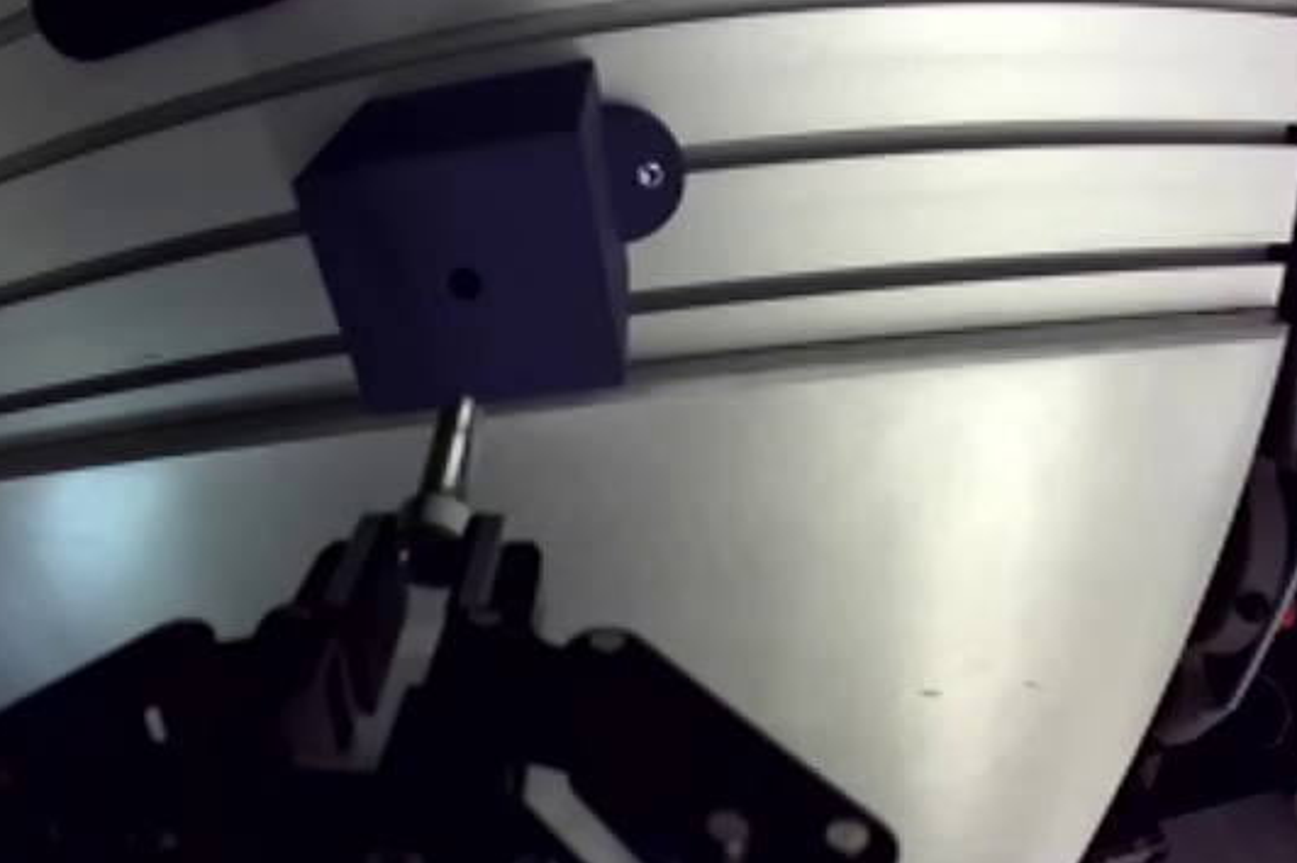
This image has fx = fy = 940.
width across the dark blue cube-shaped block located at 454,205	76 millimetres.
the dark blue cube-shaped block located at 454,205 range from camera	225 millimetres.
